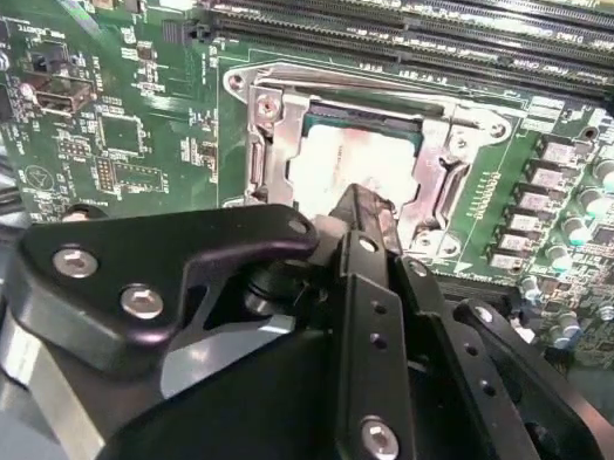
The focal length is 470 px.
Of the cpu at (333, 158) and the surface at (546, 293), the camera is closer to the cpu at (333, 158).
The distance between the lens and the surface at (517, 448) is 7 cm.
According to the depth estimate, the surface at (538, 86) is 15 cm from the camera.
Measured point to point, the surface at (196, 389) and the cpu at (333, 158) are 12 cm apart.
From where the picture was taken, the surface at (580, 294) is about 21 cm away.
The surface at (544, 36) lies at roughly 14 cm from the camera.
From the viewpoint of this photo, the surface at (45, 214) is 22 cm away.
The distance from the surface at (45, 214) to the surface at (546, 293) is 23 cm.
